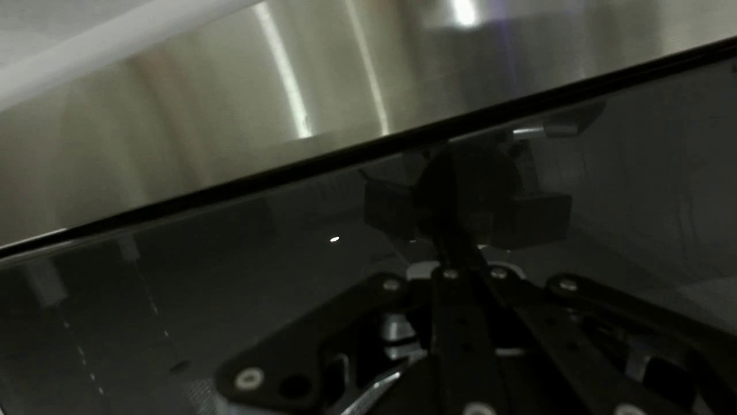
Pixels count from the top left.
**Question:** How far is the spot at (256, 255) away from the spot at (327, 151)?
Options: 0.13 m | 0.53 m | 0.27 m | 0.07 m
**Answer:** 0.07 m

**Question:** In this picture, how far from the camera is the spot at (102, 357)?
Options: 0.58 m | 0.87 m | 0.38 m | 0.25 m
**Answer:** 0.25 m

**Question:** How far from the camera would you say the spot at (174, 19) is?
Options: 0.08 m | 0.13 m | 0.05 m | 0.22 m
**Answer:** 0.22 m

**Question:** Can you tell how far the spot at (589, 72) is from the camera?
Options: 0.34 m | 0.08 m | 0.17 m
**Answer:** 0.17 m

